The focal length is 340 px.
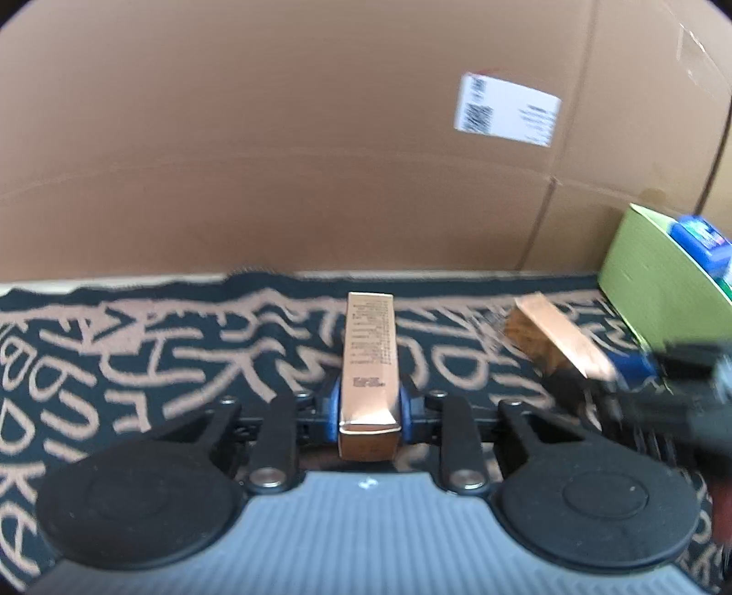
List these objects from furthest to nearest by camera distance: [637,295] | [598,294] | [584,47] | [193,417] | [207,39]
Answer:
[598,294]
[637,295]
[584,47]
[207,39]
[193,417]

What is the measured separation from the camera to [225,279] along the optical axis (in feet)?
0.73

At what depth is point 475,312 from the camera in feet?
0.76

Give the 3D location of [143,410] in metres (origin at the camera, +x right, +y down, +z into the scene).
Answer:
(-0.111, 0.056, 0.136)

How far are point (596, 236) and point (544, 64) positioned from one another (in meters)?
0.19

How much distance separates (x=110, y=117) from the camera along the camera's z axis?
14.0 cm

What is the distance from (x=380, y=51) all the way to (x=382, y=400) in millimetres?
181

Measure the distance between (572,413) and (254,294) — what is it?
209 millimetres

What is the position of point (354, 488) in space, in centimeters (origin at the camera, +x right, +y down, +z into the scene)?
(-0.3, 3.8, 6.0)

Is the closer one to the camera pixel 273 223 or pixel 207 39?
pixel 207 39

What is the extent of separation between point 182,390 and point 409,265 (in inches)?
7.17

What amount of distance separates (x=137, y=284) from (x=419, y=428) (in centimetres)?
21.9

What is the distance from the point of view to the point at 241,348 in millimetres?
177

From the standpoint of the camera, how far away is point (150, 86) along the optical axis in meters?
0.14

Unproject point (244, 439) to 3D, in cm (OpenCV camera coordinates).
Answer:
(-3.5, 4.0, 8.7)

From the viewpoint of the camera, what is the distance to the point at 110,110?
13.7 centimetres

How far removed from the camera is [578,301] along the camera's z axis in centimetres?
26.3

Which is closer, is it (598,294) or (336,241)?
(336,241)

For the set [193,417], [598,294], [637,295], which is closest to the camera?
[193,417]

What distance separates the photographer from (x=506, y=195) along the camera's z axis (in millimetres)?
235

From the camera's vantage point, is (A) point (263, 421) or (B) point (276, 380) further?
(B) point (276, 380)

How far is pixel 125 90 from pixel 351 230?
180 millimetres

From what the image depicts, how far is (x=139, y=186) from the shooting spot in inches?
6.86
